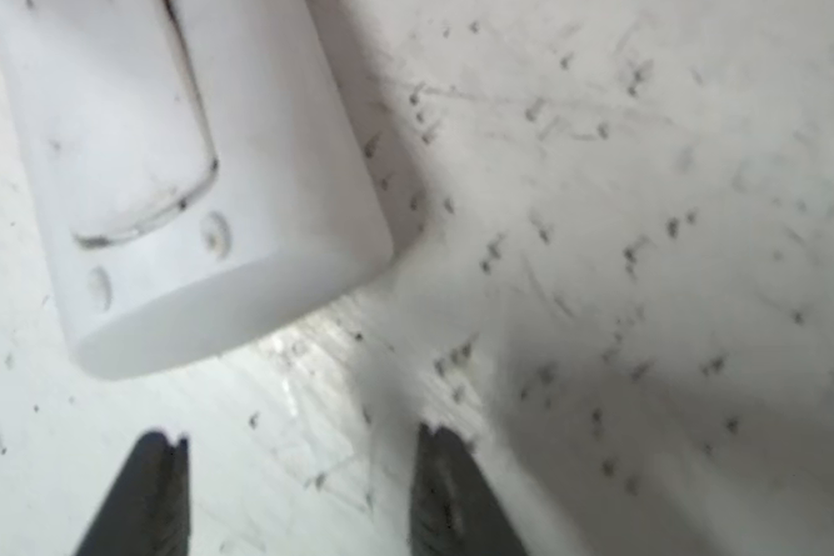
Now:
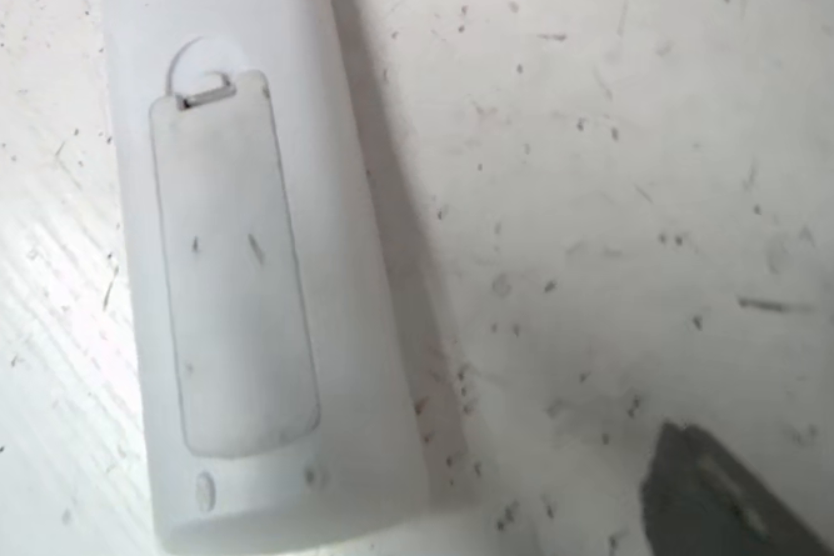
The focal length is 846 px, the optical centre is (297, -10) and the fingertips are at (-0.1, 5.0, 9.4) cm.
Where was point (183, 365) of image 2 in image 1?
[47, 143]
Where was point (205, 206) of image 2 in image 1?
out of view
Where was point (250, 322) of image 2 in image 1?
[113, 72]
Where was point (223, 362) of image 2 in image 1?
[90, 129]
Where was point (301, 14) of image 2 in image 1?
out of view
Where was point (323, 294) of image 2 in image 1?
[204, 25]
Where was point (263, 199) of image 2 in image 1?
out of view
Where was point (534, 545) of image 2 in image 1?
[530, 280]
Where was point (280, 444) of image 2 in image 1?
[174, 210]
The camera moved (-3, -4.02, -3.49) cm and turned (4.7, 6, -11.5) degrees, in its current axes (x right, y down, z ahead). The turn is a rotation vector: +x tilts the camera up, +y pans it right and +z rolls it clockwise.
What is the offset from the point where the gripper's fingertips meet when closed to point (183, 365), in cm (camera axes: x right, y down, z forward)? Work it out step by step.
Same point in image 1: (47, 143)
Lens distortion: small
Corrected for the turn = (47, 143) rotated by (-4.7, -6, 11.5) degrees = (-92, 158)
Disparity in x = -92 - 183 = -275 px
Pixels from centre = -92 - 297 = -389 px
Depth = (focal length * move right - pixels from centre * move ahead) / disparity = (846 * (-3) - (-389) * (-3.49)) / (-275) = (-2538 - 1357.61) / (-275) = -3895.61 / (-275) = 14.2 cm
Right of the camera ≈ -1.9 cm
Down from the camera ≈ 5.9 cm
From the fingertips = (right, down, depth) - fingertips = (-1.9, 5.9, 14.2) - (-0.1, 5.0, 9.4) = (-1.8, 0.9, 4.8) cm
Would closing now pinch that exact spot? no
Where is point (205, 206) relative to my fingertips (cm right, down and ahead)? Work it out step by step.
Same point in image 1: out of view, so can't triangulate
Depth by eye ≈ 15.4 cm
Right of the camera ≈ -1.7 cm
Down from the camera ≈ 3.7 cm
From the fingertips = (right, down, depth) - fingertips = (-1.7, 3.7, 15.4) - (-0.1, 5.0, 9.4) = (-1.6, -1.3, 6.0) cm
Would closing now pinch that exact spot? no
